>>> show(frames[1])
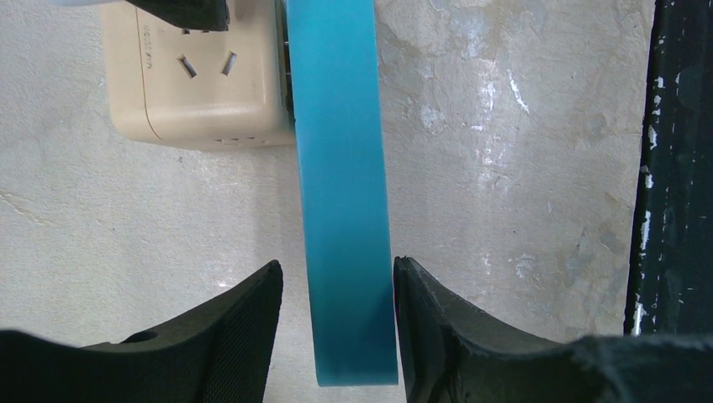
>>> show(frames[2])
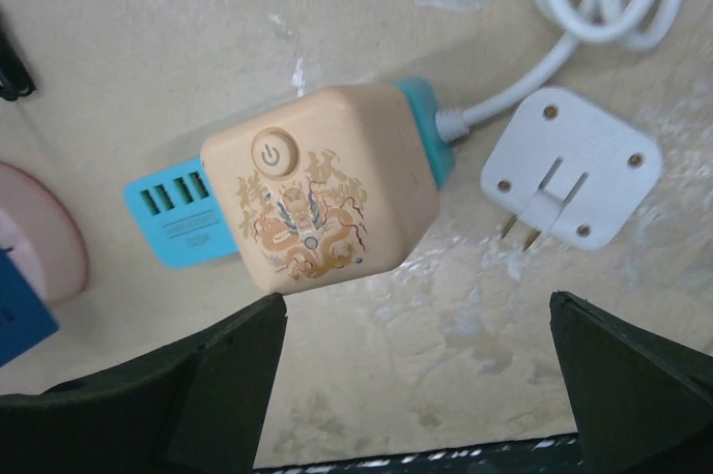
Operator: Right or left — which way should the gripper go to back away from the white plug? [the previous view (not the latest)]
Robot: right
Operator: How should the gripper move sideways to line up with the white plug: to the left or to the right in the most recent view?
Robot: right
